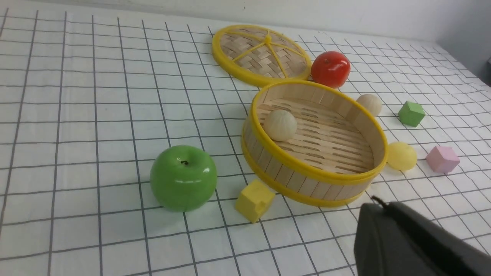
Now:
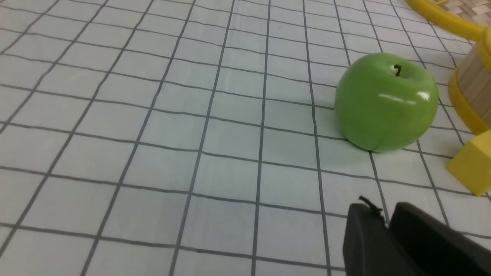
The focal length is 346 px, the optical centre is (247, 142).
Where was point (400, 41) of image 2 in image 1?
[207, 101]
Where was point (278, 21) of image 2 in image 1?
[104, 103]
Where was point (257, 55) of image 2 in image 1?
[89, 144]
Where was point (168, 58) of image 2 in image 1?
[8, 168]
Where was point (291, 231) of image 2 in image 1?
out of view
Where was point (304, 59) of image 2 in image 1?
[130, 138]
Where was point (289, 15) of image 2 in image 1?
[114, 94]
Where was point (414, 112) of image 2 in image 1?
[198, 188]
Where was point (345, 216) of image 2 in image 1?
[166, 268]
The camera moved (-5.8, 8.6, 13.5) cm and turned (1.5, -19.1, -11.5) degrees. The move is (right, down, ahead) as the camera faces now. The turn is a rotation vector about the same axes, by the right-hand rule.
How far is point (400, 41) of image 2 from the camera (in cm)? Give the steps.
Match in image 1: (207, 101)
Lens distortion: small
Corrected for the turn = (207, 101) rotated by (-1.5, 19.1, 11.5) degrees = (331, 114)
Disparity in y = 114 - 41 = 73 px
Pixels from centre = 114 - 142 = -28 px
Depth = (focal length × move down - pixels from centre × move ahead) / disparity = (346 × 8.6 - (-28) × 13.5) / 73 = (2975.6 - (-378)) / 73 = 3353.6 / 73 = 45.9 cm
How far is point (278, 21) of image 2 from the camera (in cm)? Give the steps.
Match in image 1: (104, 103)
Lens distortion: small
Corrected for the turn = (104, 103) rotated by (-1.5, 19.1, 11.5) degrees = (235, 100)
Disparity in y = 100 - 21 = 79 px
Pixels from centre = 100 - 142 = -42 px
Depth = (focal length × move down - pixels from centre × move ahead) / disparity = (346 × 8.6 - (-42) × 13.5) / 79 = (2975.6 - (-567)) / 79 = 3542.6 / 79 = 44.8 cm
